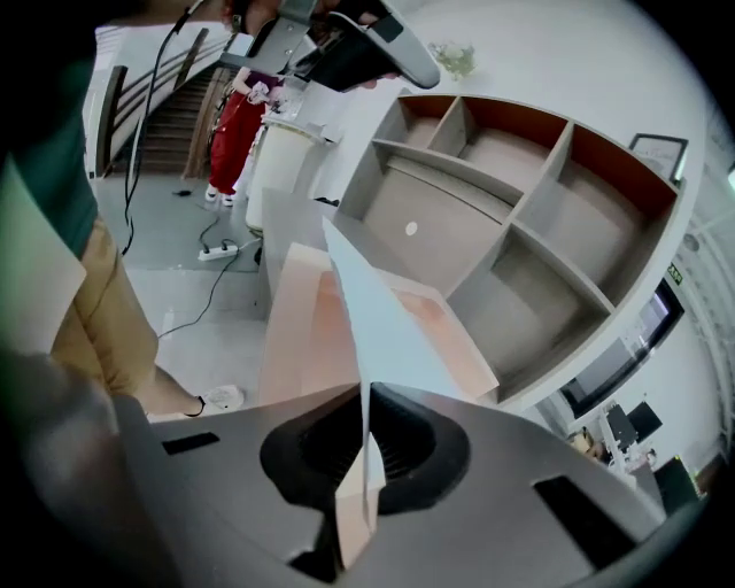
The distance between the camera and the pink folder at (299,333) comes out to 6.4 in.
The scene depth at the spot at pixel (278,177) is 37.2 in.
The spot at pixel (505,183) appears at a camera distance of 10.3 in.
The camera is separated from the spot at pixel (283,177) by 37.9 in.
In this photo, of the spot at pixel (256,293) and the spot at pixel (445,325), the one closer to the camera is the spot at pixel (445,325).
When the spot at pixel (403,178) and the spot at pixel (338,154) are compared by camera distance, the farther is the spot at pixel (338,154).
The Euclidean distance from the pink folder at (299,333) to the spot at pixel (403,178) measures 27.8 in.
